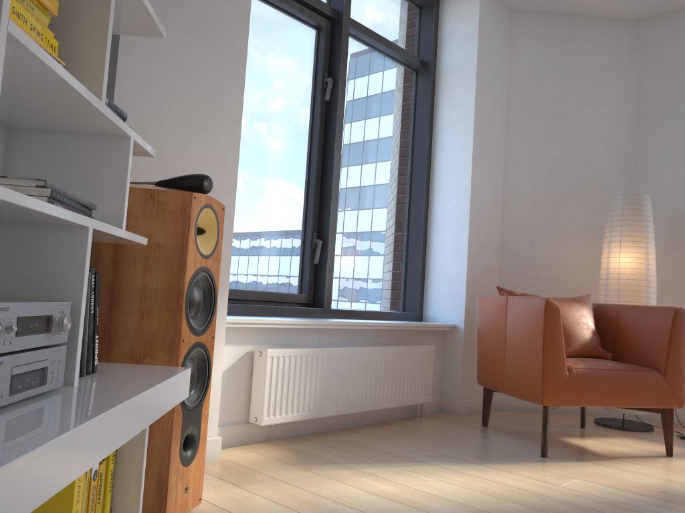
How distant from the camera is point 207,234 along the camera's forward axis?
192 centimetres

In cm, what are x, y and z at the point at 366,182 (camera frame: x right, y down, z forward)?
(16, -50, 399)

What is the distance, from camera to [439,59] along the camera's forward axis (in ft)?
14.3

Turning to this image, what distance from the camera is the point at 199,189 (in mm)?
1873

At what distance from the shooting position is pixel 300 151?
3536 mm

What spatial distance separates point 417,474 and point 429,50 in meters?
3.08

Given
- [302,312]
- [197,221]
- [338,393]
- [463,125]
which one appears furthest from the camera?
[463,125]

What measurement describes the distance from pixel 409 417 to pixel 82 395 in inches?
114

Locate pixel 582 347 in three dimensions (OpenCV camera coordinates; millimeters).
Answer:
(1334, 503, 3290)

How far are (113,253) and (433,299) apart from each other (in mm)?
2757

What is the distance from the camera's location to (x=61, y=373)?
1.17 meters

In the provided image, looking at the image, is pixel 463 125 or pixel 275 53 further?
pixel 463 125

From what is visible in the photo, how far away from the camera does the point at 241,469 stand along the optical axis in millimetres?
2410

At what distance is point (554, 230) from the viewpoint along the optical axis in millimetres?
4393

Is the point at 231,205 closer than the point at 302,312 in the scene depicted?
Yes

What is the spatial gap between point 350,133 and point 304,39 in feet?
2.14

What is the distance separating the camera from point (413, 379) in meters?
3.64

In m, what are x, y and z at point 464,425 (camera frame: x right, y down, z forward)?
(0.74, 1.03, 3.61)

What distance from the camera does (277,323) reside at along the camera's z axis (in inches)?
113

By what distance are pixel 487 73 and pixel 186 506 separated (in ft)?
11.6

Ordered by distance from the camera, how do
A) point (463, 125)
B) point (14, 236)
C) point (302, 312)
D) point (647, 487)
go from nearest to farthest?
1. point (14, 236)
2. point (647, 487)
3. point (302, 312)
4. point (463, 125)

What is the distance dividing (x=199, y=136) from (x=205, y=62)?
12.6 inches
